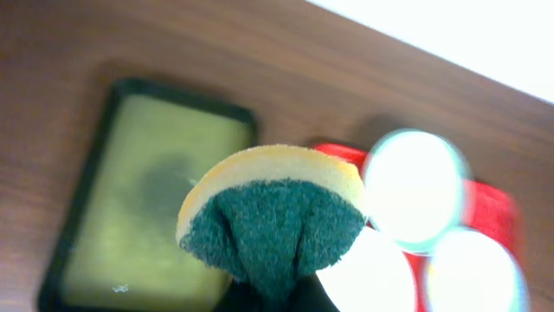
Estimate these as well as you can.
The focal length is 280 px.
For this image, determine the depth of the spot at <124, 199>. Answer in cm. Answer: About 33.4 cm
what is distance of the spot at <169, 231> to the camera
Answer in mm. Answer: About 342 mm
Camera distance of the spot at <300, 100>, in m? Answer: About 0.436 m
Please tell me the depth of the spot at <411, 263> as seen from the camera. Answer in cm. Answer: About 43.4 cm
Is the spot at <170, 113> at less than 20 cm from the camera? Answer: No
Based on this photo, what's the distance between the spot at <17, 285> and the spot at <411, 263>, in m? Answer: About 0.502 m
